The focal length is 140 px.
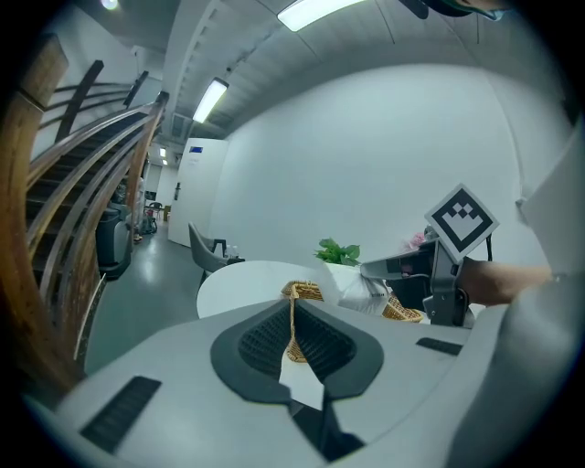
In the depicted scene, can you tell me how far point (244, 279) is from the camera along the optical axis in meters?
0.430

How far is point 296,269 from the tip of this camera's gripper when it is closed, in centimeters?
53.5

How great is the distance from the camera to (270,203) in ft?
3.737

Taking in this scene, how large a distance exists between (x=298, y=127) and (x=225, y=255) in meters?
1.308

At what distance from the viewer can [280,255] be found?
1003mm

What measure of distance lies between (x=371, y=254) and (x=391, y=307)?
36.1cm

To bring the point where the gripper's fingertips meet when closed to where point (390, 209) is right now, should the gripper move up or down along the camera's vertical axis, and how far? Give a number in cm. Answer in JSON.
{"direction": "up", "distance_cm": 16.4}

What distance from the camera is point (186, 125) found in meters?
2.118

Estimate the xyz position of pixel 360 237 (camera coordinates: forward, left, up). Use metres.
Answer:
(0.643, -0.337, -0.018)

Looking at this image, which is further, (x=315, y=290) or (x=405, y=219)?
(x=405, y=219)

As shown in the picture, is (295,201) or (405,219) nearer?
(405,219)

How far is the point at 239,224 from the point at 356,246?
128.1 centimetres

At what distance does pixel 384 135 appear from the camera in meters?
0.573

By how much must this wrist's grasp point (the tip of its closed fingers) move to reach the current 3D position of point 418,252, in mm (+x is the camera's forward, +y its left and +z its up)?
(26, -148, 30)

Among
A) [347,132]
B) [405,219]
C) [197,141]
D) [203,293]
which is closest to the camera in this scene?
[203,293]

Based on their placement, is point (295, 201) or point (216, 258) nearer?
point (216, 258)

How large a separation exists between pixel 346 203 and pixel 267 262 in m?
0.512

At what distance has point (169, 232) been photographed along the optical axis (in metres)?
2.236

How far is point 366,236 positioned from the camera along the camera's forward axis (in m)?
0.626

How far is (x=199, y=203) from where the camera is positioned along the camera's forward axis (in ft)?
7.242

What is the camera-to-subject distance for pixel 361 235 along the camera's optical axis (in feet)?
2.100

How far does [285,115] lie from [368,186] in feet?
3.920

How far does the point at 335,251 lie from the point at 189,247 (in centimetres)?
279.0

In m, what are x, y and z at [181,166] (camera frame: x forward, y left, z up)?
(2.134, 2.187, 1.320)

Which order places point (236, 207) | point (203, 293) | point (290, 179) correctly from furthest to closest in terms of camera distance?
1. point (236, 207)
2. point (290, 179)
3. point (203, 293)

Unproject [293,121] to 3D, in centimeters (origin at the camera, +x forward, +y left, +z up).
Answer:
(106.6, -1.3, 103.8)

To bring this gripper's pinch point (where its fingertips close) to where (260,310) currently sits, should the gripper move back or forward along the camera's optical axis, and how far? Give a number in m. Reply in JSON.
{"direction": "back", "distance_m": 0.024}
